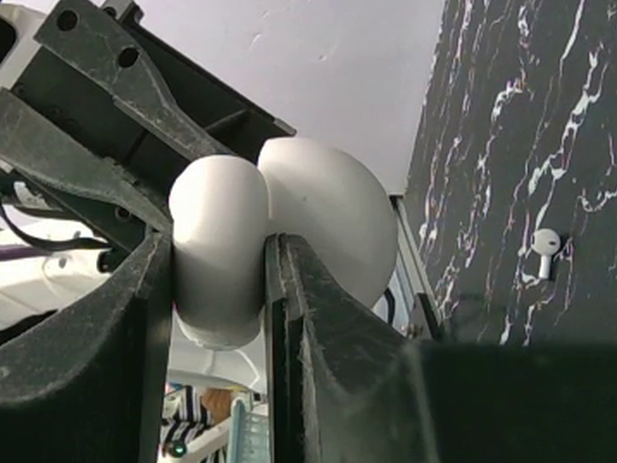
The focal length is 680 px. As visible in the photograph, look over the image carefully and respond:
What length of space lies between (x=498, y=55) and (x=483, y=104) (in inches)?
1.77

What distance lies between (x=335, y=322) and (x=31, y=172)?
0.16 meters

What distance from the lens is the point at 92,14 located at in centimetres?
22.1

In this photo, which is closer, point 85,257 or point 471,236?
point 85,257

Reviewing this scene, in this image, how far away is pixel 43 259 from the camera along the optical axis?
1.402 feet

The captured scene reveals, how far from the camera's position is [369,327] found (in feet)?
0.30

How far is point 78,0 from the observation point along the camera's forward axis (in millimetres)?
223

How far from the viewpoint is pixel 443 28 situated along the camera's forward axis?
741 millimetres

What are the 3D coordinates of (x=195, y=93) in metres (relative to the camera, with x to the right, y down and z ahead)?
(-0.040, -0.049, 0.236)

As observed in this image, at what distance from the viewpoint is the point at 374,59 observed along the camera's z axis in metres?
0.80

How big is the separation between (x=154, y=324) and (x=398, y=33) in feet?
2.39

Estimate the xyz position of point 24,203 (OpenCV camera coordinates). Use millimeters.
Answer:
(-141, -13, 328)

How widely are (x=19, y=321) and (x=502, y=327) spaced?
343mm

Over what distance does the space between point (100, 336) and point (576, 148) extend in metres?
0.37

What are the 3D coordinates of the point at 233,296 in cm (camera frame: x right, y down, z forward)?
(-1.5, 1.3, 13.7)

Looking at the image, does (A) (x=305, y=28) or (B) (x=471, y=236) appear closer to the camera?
(B) (x=471, y=236)

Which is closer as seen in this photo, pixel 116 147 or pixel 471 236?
pixel 116 147

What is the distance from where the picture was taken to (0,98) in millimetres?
224

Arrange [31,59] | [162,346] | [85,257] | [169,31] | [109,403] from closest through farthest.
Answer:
[109,403]
[162,346]
[31,59]
[85,257]
[169,31]

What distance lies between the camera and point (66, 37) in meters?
0.22

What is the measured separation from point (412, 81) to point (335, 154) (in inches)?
26.74

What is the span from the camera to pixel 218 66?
798 millimetres

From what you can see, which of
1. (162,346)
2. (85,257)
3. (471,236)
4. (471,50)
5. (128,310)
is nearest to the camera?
(128,310)
